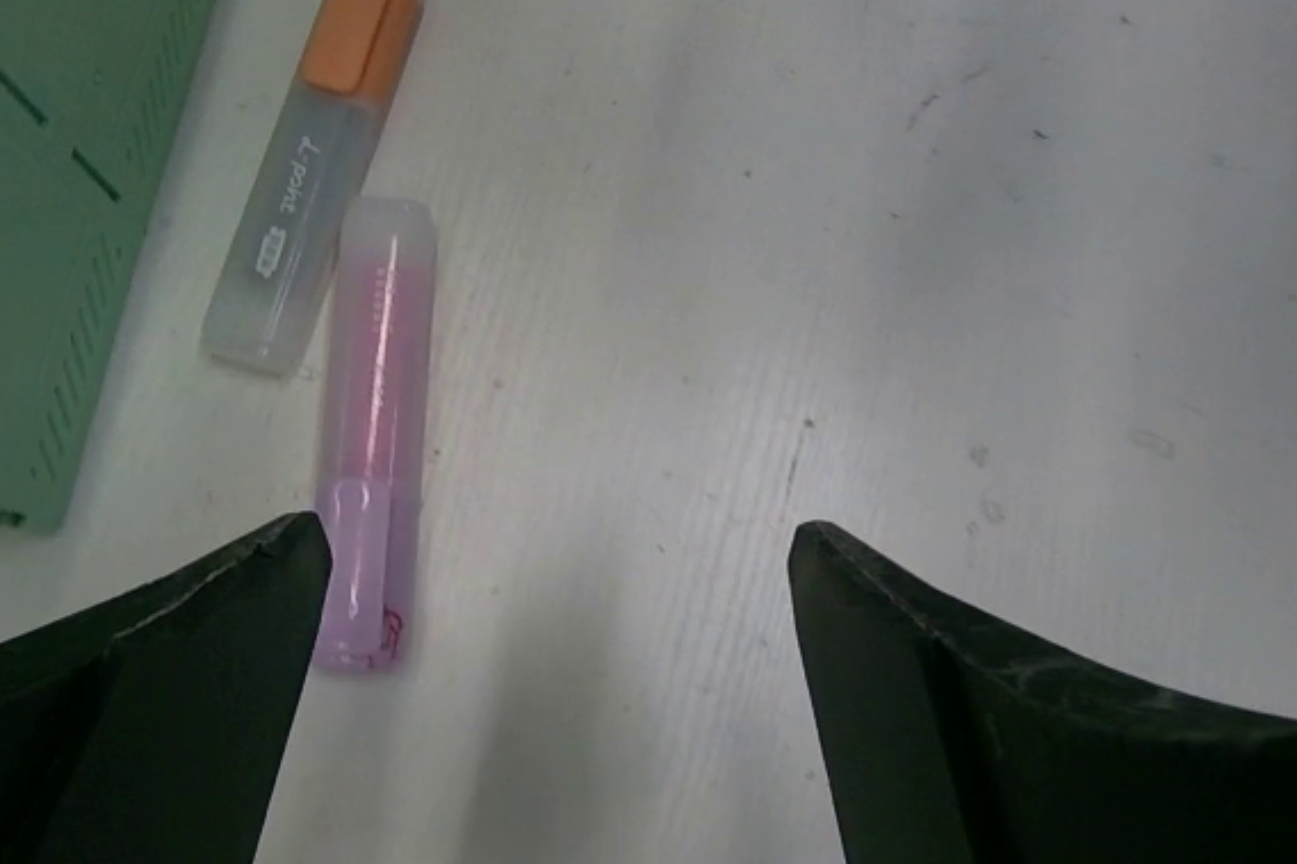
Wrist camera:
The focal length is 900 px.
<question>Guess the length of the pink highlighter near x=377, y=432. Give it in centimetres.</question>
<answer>11.8</answer>
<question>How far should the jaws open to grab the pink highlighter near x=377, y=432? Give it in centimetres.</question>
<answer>2.4</answer>
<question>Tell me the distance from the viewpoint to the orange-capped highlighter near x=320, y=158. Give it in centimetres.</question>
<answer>22.9</answer>
